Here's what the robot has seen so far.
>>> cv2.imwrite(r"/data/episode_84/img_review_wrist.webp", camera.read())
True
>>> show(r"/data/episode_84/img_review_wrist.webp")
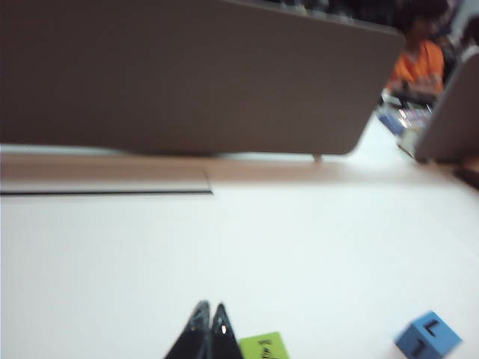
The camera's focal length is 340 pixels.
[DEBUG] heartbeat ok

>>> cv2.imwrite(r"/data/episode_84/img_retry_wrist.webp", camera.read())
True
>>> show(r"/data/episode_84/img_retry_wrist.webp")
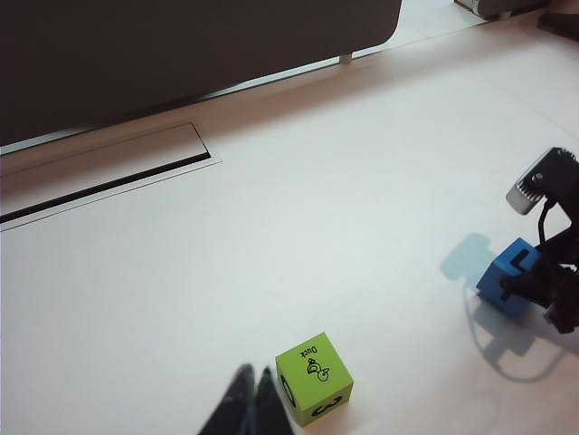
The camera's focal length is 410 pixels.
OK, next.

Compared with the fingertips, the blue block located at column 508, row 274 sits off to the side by 219 millimetres to the right.
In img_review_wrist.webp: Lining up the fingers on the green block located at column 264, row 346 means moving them 28 millimetres to the right and 269 millimetres down.
